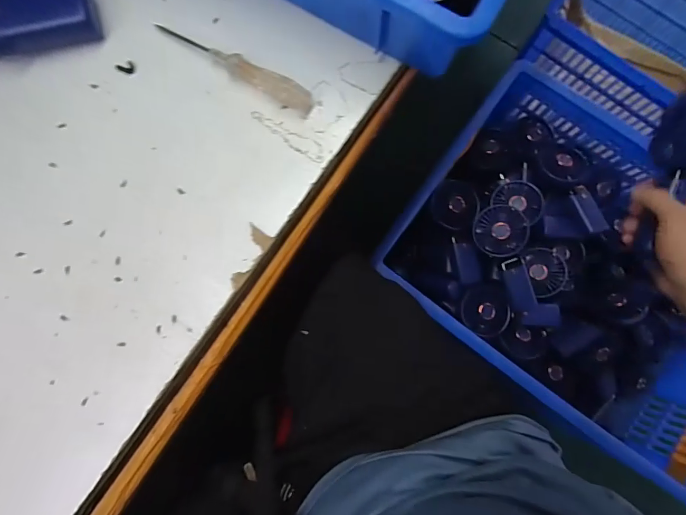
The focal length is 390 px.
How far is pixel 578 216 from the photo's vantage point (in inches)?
27.80

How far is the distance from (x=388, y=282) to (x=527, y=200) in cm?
39.7

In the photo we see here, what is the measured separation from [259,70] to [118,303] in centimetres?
21.3

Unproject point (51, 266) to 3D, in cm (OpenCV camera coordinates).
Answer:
(-22.8, 0.7, 30.9)

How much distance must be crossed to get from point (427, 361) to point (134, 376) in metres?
0.301

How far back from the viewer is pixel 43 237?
1.020 ft

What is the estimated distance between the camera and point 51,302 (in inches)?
11.85

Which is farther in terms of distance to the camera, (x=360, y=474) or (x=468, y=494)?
(x=360, y=474)

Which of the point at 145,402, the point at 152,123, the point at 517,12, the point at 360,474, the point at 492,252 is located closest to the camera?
the point at 145,402

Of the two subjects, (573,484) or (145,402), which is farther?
(573,484)

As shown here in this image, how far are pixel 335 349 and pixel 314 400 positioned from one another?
0.062 meters

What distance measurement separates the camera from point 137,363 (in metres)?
0.296

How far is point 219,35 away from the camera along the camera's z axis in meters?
0.330

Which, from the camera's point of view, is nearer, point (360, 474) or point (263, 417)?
point (360, 474)

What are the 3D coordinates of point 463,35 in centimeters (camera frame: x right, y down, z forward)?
(7.5, -13.9, 24.6)

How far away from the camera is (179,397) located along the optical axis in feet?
1.036

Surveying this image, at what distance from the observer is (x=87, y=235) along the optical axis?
31.0cm

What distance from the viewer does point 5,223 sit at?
310mm

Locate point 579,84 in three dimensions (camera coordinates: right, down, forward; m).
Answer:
(0.513, -0.375, 0.856)

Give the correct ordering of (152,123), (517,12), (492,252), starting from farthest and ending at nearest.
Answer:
(517,12) → (492,252) → (152,123)

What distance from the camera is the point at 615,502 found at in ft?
1.138

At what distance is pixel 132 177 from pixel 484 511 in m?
0.382

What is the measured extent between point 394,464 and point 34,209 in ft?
1.272
